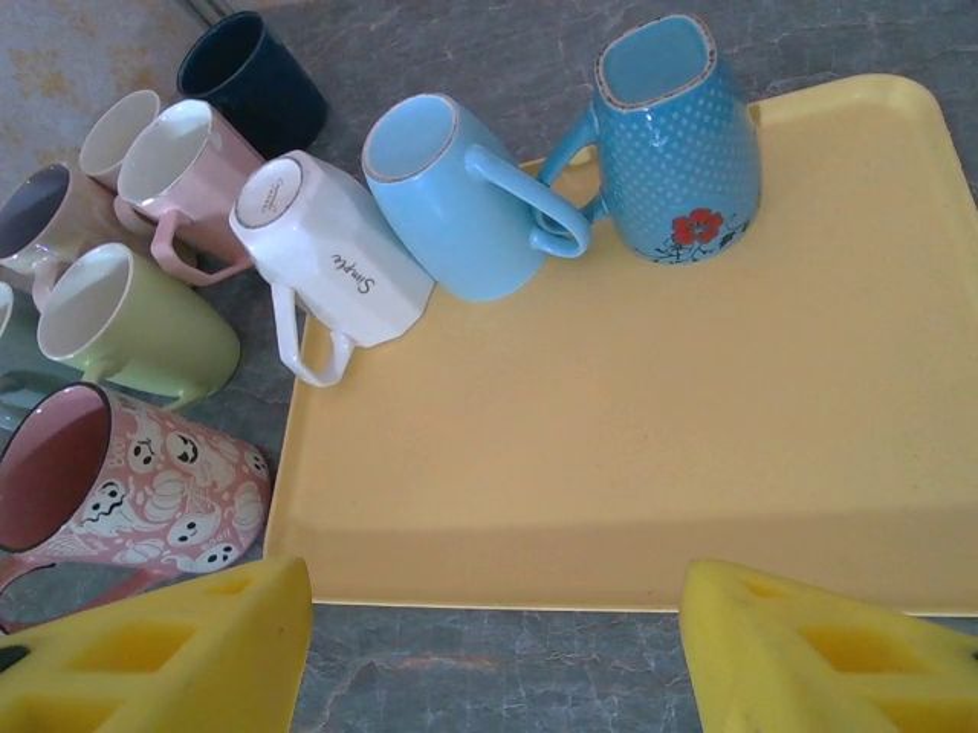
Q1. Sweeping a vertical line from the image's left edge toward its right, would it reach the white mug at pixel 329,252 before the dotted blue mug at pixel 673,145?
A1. yes

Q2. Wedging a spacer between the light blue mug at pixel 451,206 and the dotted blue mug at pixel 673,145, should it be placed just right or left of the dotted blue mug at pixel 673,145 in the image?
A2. left

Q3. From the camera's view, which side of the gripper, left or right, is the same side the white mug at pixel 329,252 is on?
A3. left

